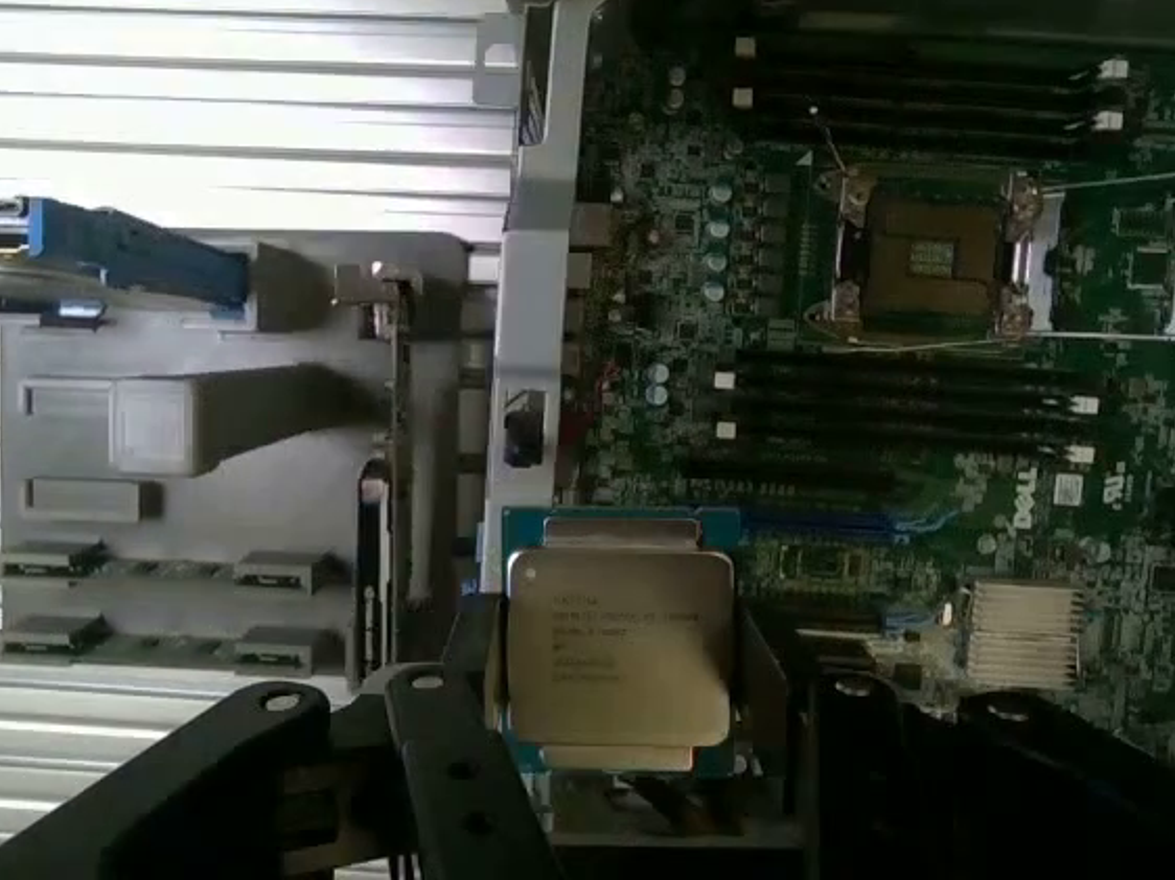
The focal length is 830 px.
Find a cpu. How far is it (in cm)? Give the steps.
Location: (619, 653)
Opposite edges: (618, 511), (618, 770)
Apparent span = 770 - 511 = 259 px
Real span ≈ 4.3 cm
Depth = focal length · real span / apparent span = 830 · 4.3 / 259 = 13.8 cm
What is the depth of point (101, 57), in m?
0.381
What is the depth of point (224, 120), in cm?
38.0
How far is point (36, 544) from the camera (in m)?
0.377
